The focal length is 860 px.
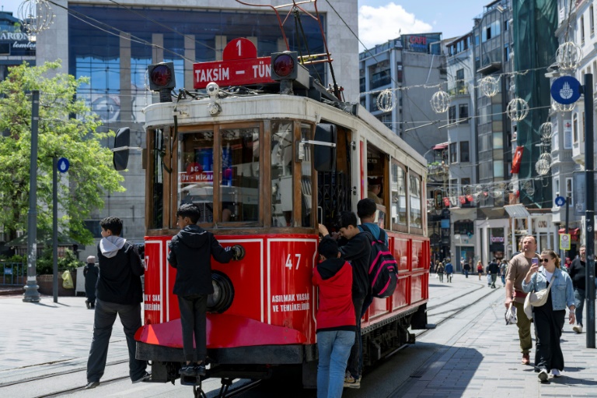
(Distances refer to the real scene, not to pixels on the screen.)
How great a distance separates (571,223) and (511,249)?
56.7 ft

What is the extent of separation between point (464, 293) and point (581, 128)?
1089 centimetres

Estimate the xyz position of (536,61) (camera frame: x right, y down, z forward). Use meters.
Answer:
(16.52, -9.54, 59.84)

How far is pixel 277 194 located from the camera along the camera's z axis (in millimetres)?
8102

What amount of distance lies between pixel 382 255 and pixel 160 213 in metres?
2.21

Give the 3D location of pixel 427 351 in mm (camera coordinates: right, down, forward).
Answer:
(2076, 2458, 13922)

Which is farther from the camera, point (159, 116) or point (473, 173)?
point (473, 173)

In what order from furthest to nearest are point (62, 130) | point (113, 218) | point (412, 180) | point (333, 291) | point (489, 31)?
point (489, 31)
point (62, 130)
point (412, 180)
point (113, 218)
point (333, 291)

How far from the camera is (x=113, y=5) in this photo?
173 feet

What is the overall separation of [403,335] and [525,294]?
2370 millimetres

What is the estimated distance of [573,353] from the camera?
43.8 feet

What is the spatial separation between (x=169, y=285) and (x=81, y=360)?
5.50 metres

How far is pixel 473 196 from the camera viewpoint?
76.4m

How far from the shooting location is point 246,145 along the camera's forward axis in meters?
8.19

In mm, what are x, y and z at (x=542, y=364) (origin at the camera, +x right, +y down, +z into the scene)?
(2904, 1973, 10281)

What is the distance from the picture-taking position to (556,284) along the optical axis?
10.7 meters

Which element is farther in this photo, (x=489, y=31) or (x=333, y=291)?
(x=489, y=31)

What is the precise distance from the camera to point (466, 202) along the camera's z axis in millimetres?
75062

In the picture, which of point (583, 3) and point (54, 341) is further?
point (583, 3)

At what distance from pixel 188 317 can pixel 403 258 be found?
494 centimetres

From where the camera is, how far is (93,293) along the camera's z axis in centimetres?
2598

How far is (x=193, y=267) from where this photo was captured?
24.7 ft

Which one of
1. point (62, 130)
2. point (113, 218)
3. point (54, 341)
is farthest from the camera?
point (62, 130)
